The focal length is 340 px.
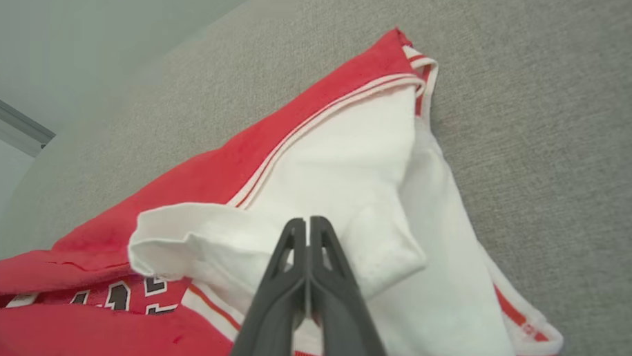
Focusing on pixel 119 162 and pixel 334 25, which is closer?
pixel 334 25

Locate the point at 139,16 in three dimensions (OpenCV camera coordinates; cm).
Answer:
(-40.0, -36.6, 76.5)

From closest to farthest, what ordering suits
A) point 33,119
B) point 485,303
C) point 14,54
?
point 485,303, point 14,54, point 33,119

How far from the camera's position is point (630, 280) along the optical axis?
0.370ft

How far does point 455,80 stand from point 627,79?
6.7 cm

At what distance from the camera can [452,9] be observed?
207 mm

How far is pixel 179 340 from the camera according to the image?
168 mm

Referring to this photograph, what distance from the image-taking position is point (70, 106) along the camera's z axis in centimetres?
94.6

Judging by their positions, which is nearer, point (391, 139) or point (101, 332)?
point (391, 139)

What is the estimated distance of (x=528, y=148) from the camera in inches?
5.77

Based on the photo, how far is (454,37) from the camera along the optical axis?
0.636 feet

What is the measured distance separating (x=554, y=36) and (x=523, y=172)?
0.238 ft

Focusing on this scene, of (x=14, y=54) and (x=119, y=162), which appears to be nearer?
(x=119, y=162)

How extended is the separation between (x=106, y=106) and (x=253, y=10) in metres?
0.25

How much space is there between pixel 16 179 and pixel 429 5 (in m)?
1.10

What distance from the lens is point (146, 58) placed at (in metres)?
0.84

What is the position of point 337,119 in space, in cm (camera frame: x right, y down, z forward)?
(0.9, -2.6, 15.8)

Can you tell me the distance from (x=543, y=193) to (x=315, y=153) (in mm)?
91

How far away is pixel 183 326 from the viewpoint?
0.17 m

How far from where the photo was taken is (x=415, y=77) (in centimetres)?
15.3

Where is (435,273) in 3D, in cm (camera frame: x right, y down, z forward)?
(4.1, 3.3, 11.9)

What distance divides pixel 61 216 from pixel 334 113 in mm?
333

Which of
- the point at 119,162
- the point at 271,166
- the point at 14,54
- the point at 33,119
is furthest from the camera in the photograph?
the point at 33,119
